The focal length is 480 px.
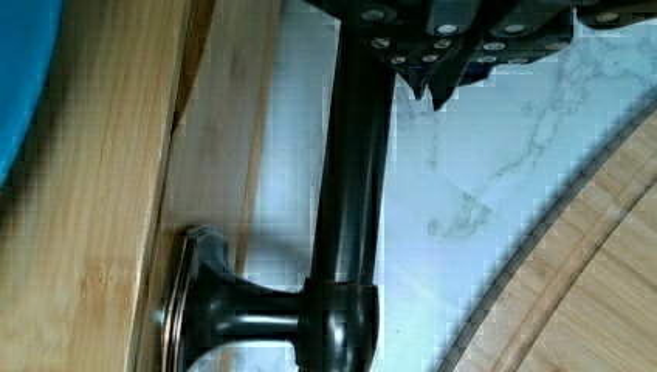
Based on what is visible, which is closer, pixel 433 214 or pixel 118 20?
pixel 118 20

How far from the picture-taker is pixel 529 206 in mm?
239

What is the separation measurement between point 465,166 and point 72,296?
0.19 m

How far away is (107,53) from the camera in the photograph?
117 millimetres

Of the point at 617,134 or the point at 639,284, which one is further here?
the point at 617,134

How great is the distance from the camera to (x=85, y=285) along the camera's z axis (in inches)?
4.30

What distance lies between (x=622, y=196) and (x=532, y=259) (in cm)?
5.3

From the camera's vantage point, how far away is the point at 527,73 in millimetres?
250

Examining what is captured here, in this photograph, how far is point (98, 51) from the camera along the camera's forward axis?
0.384ft

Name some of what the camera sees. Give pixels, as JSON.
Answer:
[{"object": "handle", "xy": [352, 192]}]

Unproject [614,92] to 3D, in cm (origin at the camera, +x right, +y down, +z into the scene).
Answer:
(14.4, -4.6, 24.8)

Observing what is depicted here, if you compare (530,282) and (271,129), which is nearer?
(530,282)

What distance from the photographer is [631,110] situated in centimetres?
24.6

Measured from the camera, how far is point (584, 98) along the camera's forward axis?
248 millimetres

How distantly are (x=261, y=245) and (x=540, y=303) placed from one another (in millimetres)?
134

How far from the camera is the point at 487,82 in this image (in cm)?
24.9

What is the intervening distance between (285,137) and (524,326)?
0.474 feet

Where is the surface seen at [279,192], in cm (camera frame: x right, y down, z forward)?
(-2.8, 0.6, 24.0)
